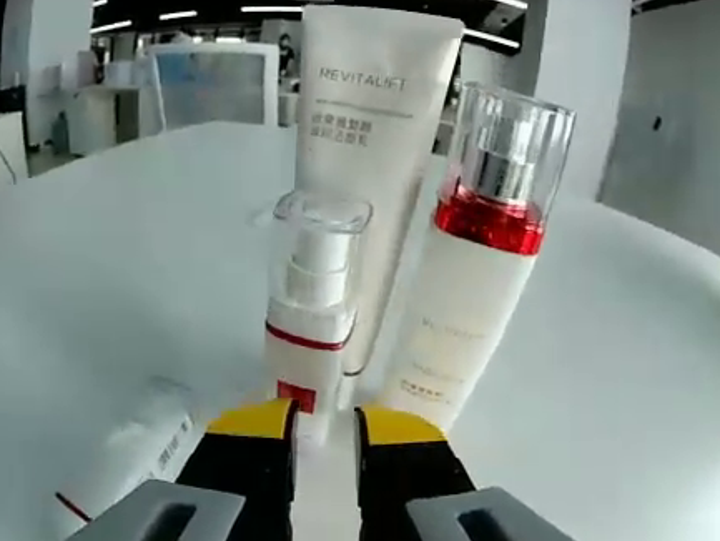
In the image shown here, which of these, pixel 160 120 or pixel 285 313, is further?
pixel 160 120

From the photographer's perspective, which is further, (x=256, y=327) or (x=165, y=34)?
(x=165, y=34)

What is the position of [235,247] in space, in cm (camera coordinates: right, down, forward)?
(-11.4, -2.0, 30.8)

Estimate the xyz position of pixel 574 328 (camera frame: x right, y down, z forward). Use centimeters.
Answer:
(20.1, 5.7, 28.3)

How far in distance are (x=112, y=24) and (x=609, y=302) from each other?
666.8 centimetres

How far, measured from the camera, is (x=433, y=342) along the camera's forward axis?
0.385ft

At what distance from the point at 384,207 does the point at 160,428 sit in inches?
5.92

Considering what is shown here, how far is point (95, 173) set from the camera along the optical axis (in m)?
0.420

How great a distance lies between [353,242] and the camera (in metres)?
0.110

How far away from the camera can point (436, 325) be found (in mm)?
114

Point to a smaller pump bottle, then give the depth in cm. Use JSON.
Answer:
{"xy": [310, 298], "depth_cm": 11.1}

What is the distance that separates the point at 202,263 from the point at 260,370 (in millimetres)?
126

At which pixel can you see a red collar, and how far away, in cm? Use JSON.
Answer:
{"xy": [488, 222], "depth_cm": 10.2}

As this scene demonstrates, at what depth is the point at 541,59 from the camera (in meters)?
1.893

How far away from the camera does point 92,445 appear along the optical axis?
120 mm

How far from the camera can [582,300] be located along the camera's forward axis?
329mm

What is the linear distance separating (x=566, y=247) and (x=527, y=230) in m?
0.436

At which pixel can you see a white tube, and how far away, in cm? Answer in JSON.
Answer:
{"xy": [371, 167], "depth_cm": 11.5}

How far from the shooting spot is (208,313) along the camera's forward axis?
0.226 metres

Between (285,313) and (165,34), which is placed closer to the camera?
(285,313)
